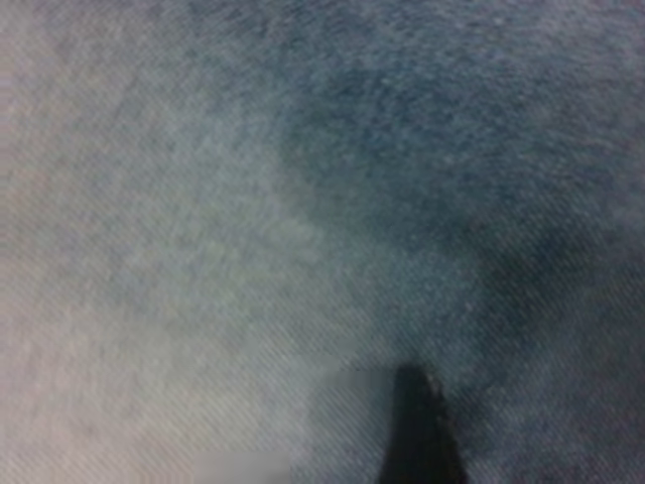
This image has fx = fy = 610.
Q1. Guess how far point <634, 434> is from the lens. (in metres) No need to be exact. Tell me briefly.
A1. Point <634, 434> appears at a camera distance of 0.10 m.

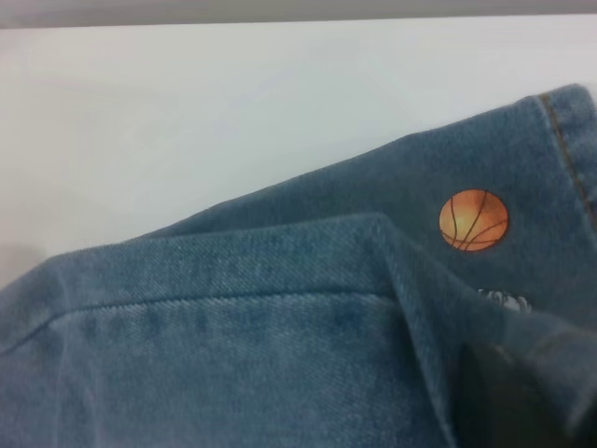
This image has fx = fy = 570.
Q2. Guess how far point <430, 27> is from the lens. (in metres) No need to be exact. Tell me briefly.
A2. Point <430, 27> appears at a camera distance of 0.32 m.

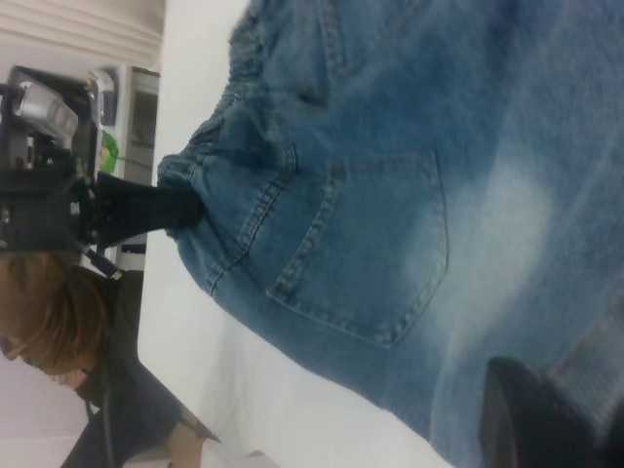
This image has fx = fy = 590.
Q3. Guess how far point <99, 441> is from the lens. (in metres) No need to be exact. Tell me briefly.
A3. Point <99, 441> appears at a camera distance of 1.81 m.

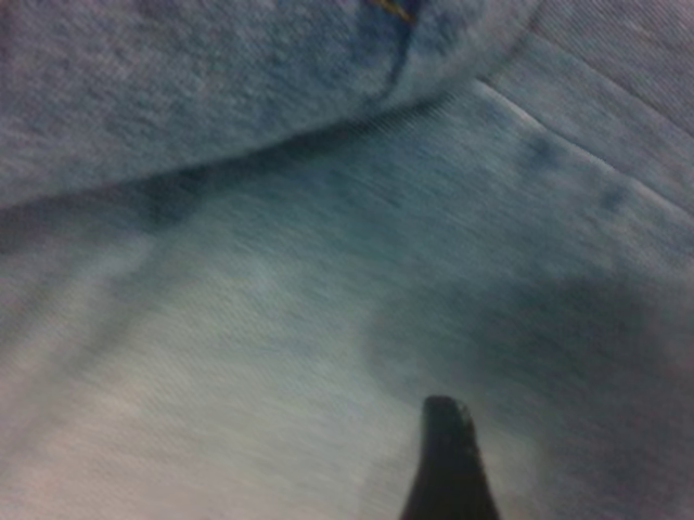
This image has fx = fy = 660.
Q4. Guess how far point <315, 485> is from the lens. (in metres) No need to be exact. Tell me briefly.
A4. Point <315, 485> appears at a camera distance of 0.18 m.

